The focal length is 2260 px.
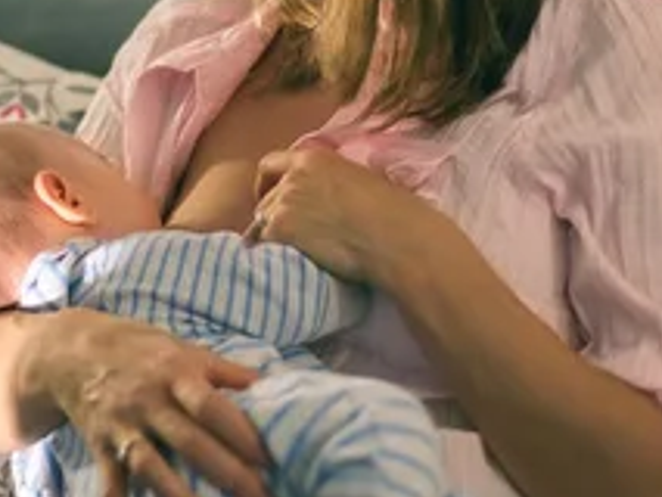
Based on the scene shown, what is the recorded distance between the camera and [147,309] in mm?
1427

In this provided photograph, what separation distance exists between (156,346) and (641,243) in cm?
31

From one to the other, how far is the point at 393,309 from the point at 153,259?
0.15 metres

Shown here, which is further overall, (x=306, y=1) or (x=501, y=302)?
(x=306, y=1)

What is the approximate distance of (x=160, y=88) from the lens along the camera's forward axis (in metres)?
1.71

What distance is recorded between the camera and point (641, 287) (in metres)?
1.41

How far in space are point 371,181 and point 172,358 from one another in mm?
179

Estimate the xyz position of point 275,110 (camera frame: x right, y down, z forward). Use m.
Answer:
(-0.04, -0.10, 1.65)

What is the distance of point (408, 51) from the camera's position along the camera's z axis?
4.95 feet

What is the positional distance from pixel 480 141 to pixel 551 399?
206 millimetres

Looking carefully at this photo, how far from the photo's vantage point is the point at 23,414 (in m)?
1.45

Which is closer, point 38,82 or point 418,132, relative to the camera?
point 418,132

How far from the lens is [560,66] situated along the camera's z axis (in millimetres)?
1484

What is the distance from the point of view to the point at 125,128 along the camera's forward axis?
1.72 m

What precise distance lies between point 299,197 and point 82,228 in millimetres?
183

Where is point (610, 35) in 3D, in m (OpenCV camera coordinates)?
(0.18, -0.14, 1.47)

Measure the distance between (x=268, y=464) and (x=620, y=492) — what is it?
0.72 feet

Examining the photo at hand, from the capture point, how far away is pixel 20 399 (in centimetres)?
144

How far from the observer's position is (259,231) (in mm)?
1453

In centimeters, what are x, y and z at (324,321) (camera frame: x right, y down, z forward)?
(0, 5, 141)

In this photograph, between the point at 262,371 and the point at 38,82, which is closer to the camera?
the point at 262,371
